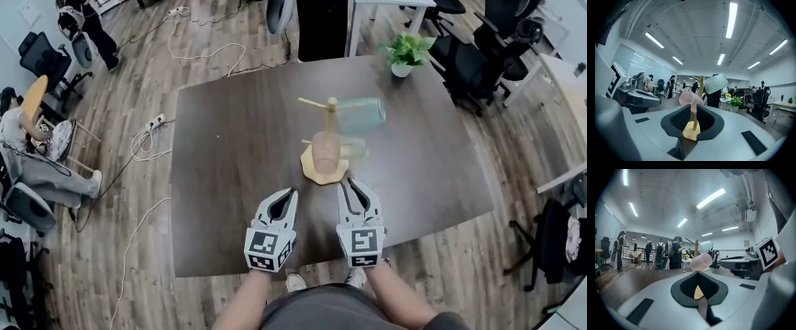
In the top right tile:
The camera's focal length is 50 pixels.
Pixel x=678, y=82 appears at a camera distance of 227.6in.
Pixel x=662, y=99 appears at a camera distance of 95.4in.
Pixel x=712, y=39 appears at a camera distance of 82.3in.
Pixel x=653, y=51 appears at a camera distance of 92.2in.
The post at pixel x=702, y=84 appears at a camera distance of 9.5in.
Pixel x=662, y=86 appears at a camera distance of 114.7in.
